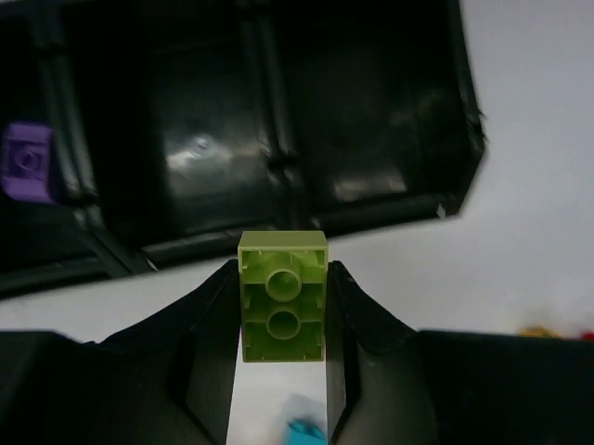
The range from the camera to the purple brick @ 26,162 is 26.3 cm.
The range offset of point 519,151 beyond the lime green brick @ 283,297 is 16.1 cm.
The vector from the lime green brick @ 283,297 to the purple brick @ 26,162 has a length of 24.6 cm.
